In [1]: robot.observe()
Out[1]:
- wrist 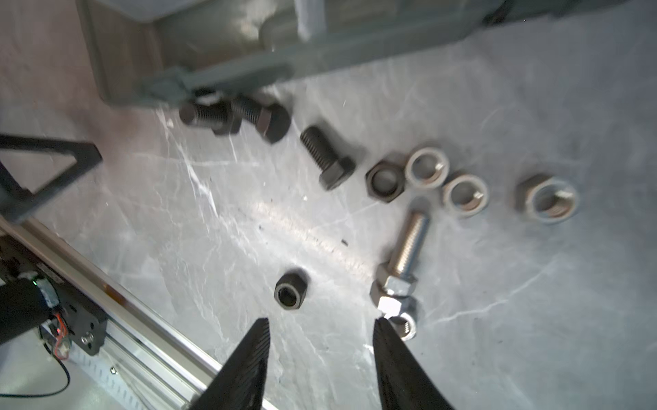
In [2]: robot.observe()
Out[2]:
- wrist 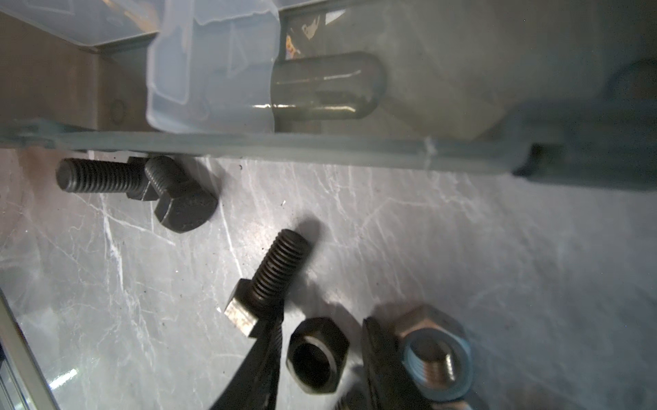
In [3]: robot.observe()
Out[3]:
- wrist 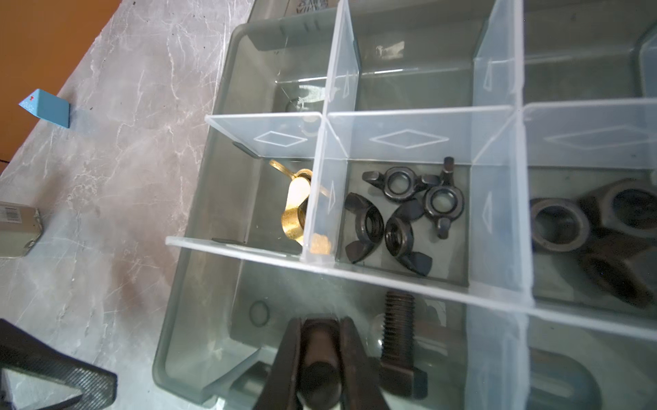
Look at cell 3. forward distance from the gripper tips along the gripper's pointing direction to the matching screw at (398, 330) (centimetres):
1.1
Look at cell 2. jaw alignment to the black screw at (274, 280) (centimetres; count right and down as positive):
-1.9, -1.5
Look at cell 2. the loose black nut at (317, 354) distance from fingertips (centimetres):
1.4
